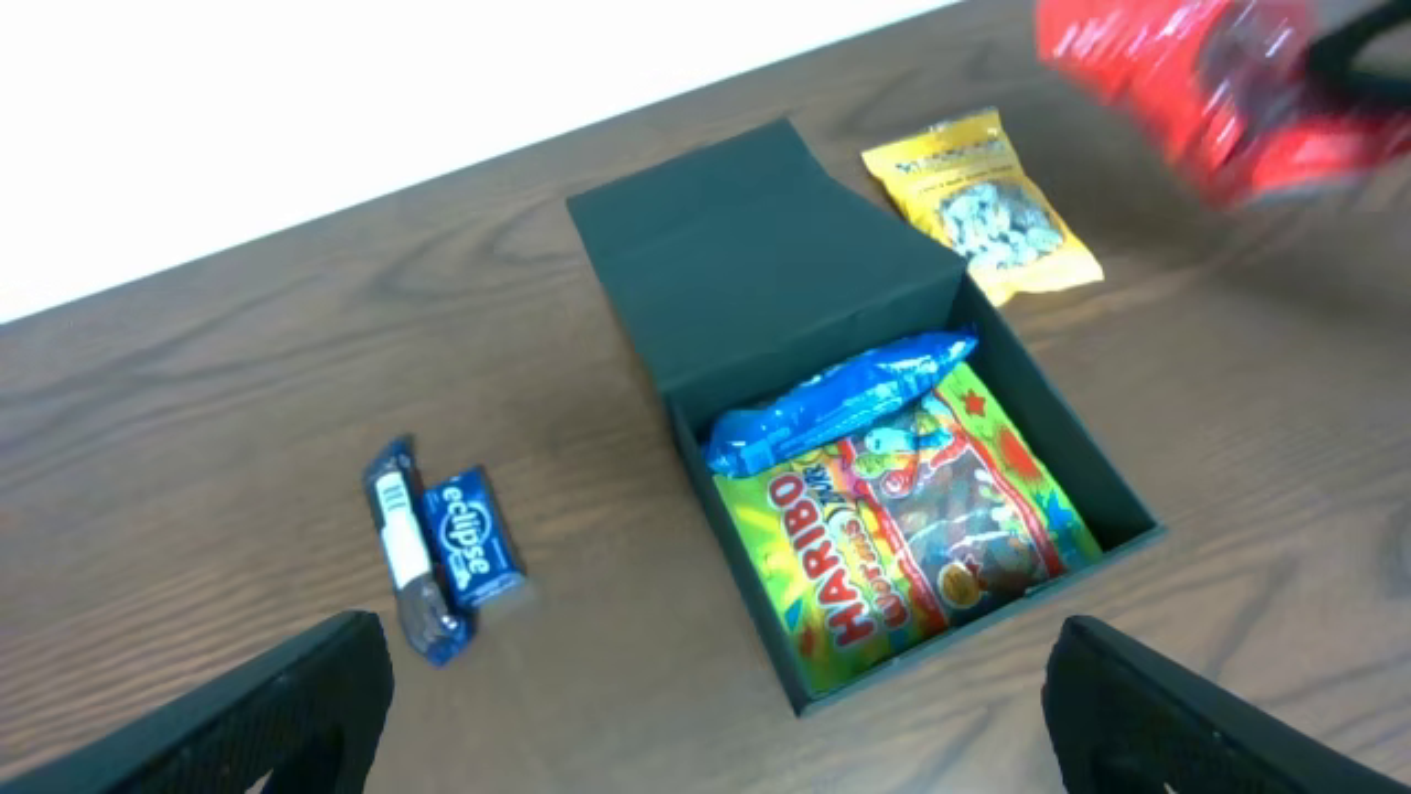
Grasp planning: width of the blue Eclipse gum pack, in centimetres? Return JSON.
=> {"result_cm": 4.0}
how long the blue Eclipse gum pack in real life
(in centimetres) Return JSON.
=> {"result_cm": 7.9}
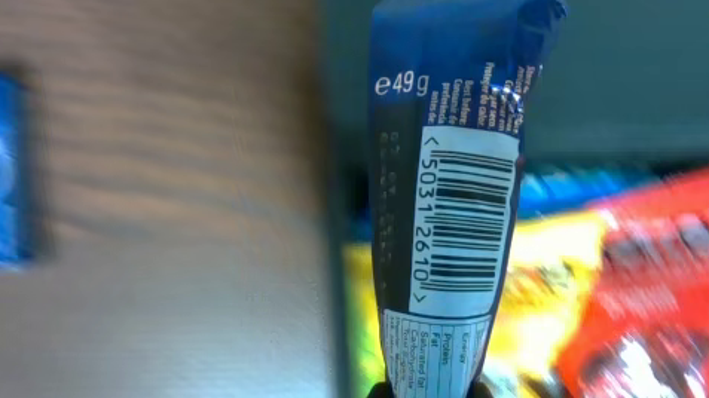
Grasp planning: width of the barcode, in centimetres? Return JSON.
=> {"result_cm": 1.5}
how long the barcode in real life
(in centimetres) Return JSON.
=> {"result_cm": 3.0}
